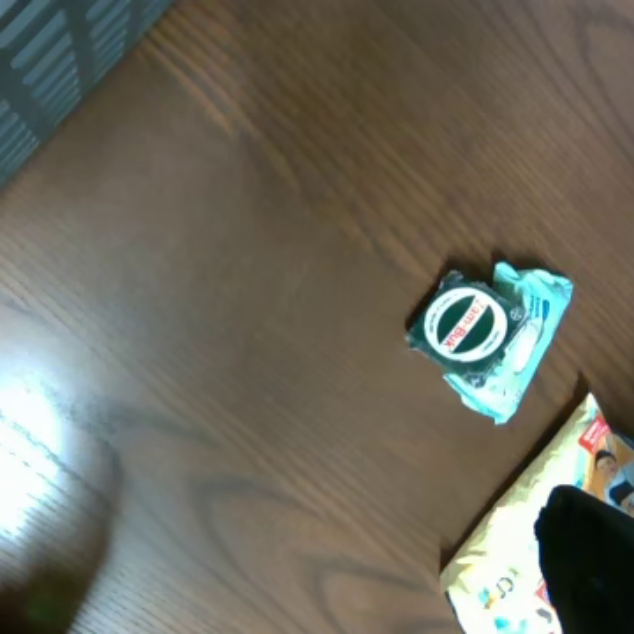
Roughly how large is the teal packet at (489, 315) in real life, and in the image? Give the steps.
Actual span ≈ 10.2 cm
Endpoints: (454, 388), (513, 269)
Apparent span = √((513 - 454)² + (388 - 269)²) = 133 px
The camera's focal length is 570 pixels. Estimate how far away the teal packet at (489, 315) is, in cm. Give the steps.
Depth = focal length × actual span / apparent span = 570 × 10.2 / 133 = 43.7 cm
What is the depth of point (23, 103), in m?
0.244
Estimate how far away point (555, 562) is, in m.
0.087
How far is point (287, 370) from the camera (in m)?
0.424
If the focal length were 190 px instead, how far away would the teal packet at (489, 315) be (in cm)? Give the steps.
Depth = focal length × actual span / apparent span = 190 × 10.2 / 133 = 14.6 cm
